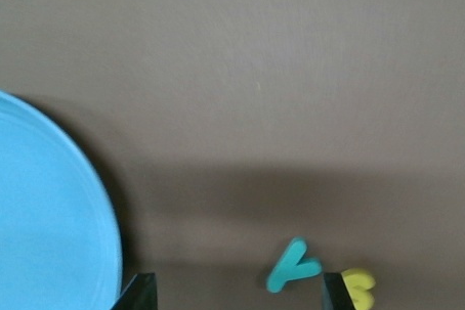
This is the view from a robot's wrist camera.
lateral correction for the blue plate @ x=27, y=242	left
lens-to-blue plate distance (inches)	9.3
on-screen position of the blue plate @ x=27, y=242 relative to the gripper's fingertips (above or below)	above
